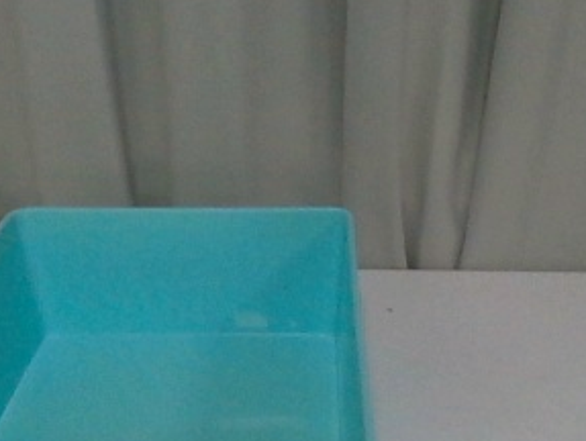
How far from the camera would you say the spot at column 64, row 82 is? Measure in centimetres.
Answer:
61 centimetres
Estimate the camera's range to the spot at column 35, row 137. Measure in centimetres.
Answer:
62 centimetres
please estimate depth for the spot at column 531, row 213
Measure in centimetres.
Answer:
65 centimetres
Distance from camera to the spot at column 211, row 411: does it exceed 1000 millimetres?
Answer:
No
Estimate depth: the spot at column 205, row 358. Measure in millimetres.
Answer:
570 millimetres
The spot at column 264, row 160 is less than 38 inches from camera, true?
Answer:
Yes
